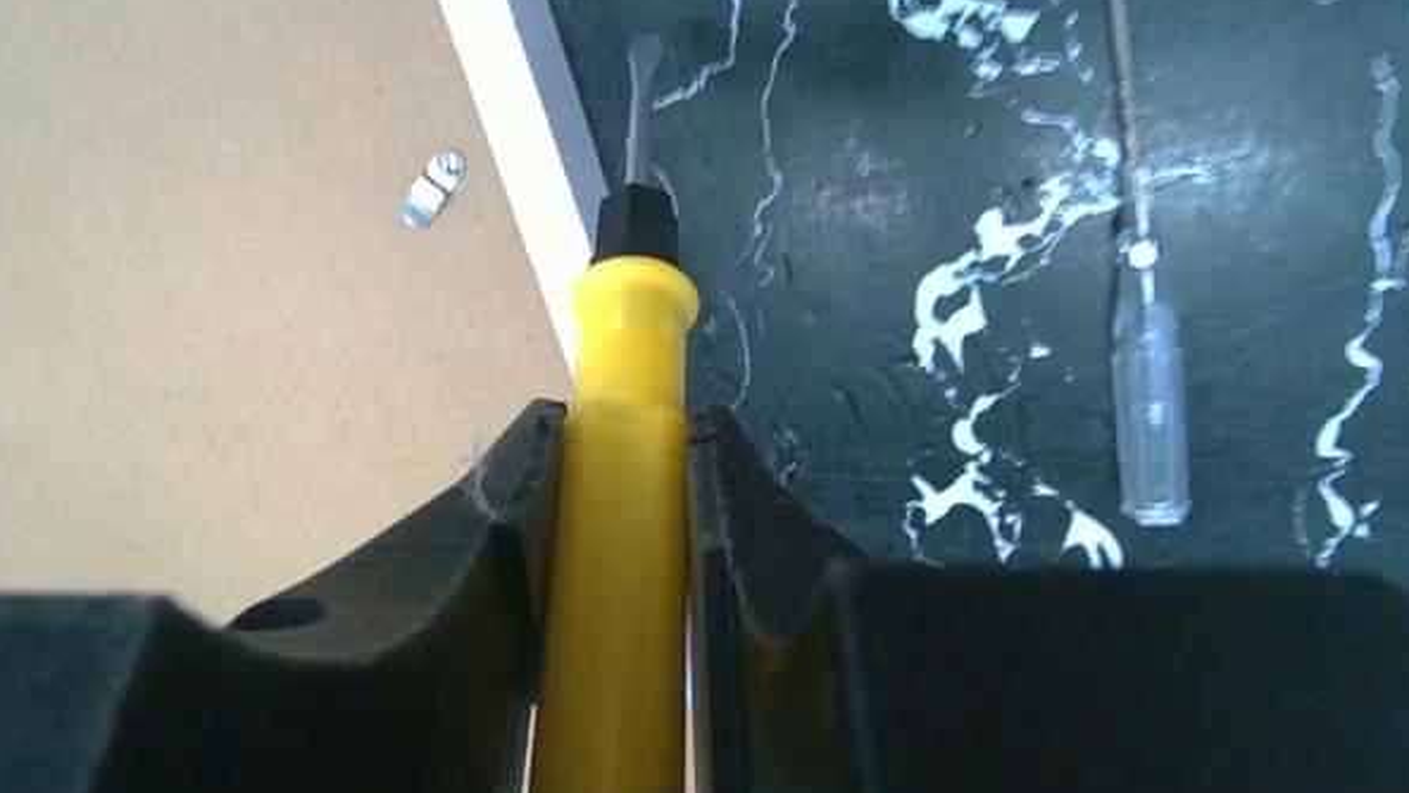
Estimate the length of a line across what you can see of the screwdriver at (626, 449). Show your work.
Real size ≈ 1.5 cm
Endpoints: (565, 447), (687, 451)
Apparent size = √((687 - 565)² + (451 - 447)²) = 122 px
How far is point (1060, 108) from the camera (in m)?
0.215
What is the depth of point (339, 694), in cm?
5.1
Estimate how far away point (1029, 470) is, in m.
0.253
